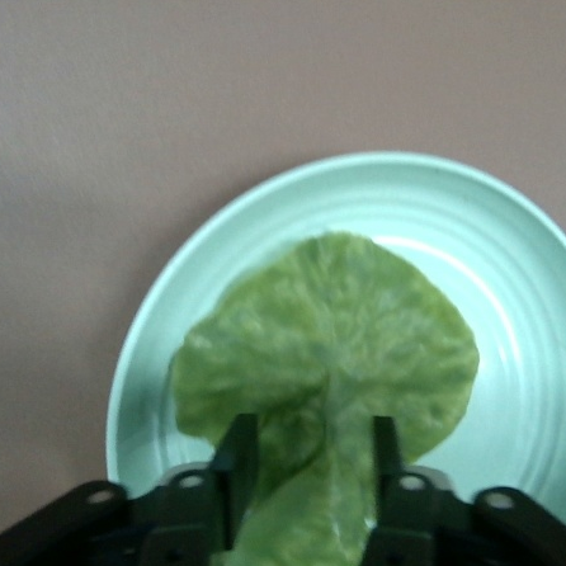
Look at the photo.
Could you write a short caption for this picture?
A gripper reaches over a green lettuce leaf on a pale mint plate.
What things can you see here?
A lettuce leaf, a plate, black gripper fingers and a plain brownish surface.
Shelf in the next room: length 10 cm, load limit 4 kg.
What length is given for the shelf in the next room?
10 cm
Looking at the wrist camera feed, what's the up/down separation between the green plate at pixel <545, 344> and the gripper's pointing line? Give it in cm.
up: 2.7
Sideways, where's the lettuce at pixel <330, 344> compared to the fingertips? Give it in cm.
right: 0.5
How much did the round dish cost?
I can't tell its price from a photo.
